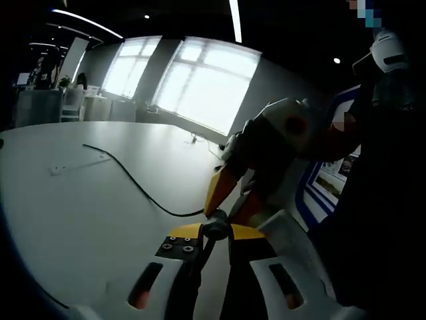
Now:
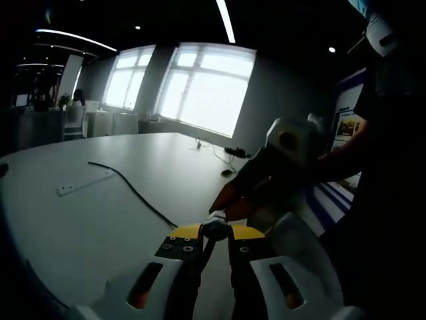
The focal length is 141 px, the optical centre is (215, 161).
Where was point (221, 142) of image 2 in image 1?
[216, 139]
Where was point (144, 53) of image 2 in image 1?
[149, 43]
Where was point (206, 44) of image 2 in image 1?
[212, 40]
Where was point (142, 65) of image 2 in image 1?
[146, 54]
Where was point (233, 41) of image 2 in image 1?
[240, 41]
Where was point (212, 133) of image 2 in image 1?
[208, 129]
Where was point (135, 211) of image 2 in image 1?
[129, 197]
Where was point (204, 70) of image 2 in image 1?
[207, 66]
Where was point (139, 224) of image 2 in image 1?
[132, 210]
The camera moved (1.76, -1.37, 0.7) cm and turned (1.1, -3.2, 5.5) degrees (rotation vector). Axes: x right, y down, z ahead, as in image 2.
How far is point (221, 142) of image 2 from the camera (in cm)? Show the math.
Match in image 1: (216, 139)
Lens distortion: small
With the camera's turn undone = (216, 139) rotated by (-1.1, 3.2, -5.5) degrees = (222, 141)
Shift in x = 222 − 221 = 1 px, too small to triangulate
Depth by eye ≈ 252.7 cm
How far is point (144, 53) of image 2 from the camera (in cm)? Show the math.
Match in image 1: (149, 43)
Lens distortion: too large to triangulate
Depth by eye ≈ 275.8 cm
